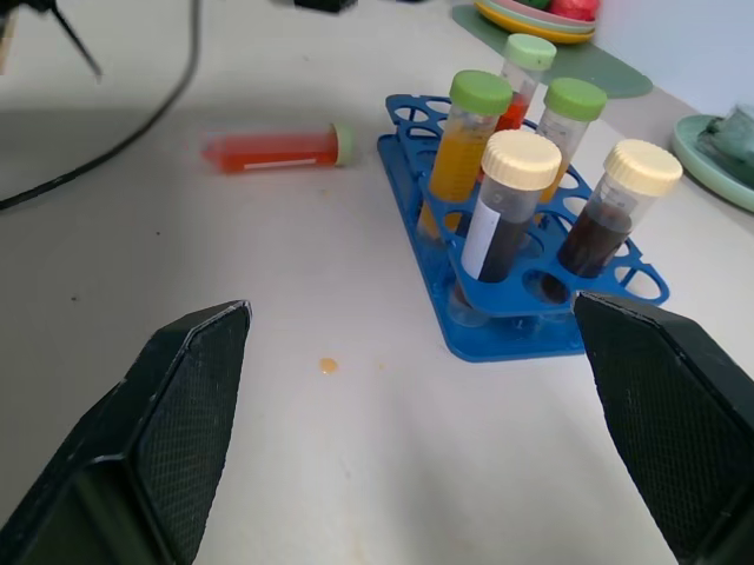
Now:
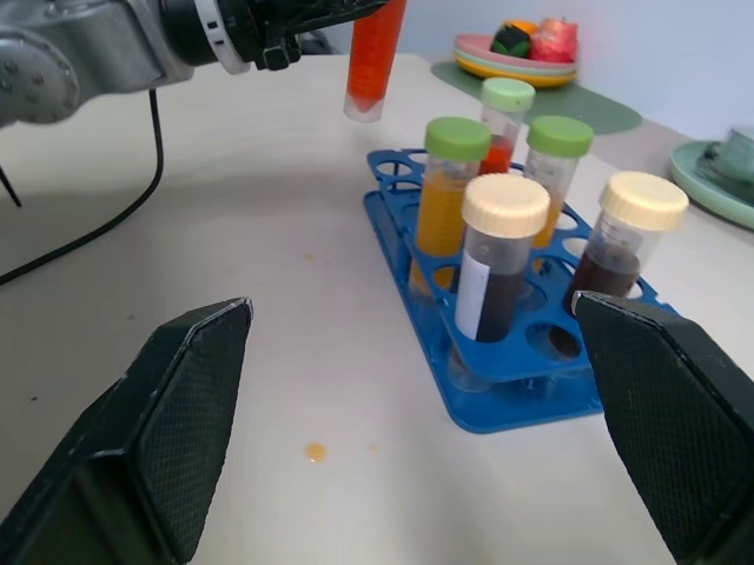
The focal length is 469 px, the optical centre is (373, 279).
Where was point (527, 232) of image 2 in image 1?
[537, 186]
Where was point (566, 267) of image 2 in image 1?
[562, 224]
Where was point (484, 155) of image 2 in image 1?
[504, 111]
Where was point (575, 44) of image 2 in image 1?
[597, 1]
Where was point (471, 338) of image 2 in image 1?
[474, 277]
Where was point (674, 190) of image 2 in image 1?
[672, 160]
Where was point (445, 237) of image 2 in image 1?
[458, 184]
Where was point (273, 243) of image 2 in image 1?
[291, 176]
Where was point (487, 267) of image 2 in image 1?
[497, 214]
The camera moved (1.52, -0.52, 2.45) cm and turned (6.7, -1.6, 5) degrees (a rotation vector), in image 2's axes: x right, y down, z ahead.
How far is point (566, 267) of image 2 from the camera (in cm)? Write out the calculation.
Same point in image 1: (562, 224)
Lens distortion: small
Without the rotation = (562, 224) rotated by (-6.7, 1.6, -5) degrees = (572, 262)
Parallax in x = 572 - 566 = 6 px, too small to triangulate
Estimated depth: about 29.5 cm
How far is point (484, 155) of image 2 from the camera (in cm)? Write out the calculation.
Same point in image 1: (504, 111)
Lens distortion: small
Without the rotation = (504, 111) rotated by (-6.7, 1.6, -5) degrees = (501, 159)
Parallax in x = 501 - 484 = 17 px
Pixels from centre = 501 - 373 = 128 px
Depth = (focal length * move right - pixels from centre * move ahead) / parallax = (469 * 1.52 - 128 * 2.45) / 17 = (712.88 - 313.6) / 17 = 399.28 / 17 = 23.5 cm
